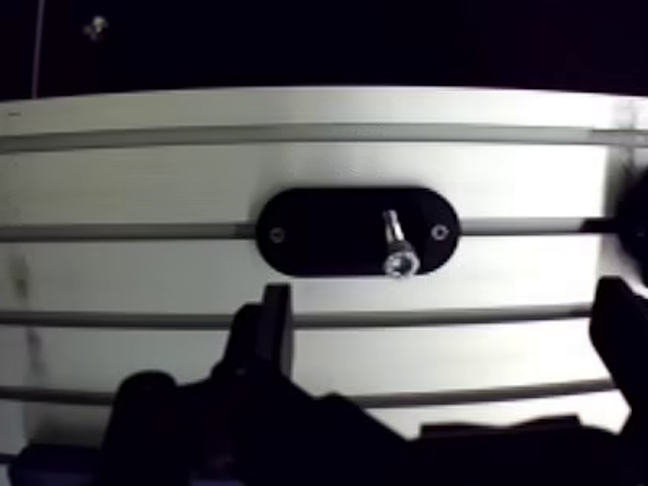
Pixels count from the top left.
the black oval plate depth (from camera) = 31.3 cm.
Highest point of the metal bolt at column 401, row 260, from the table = 5.7 cm.
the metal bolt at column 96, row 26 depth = 30.3 cm.
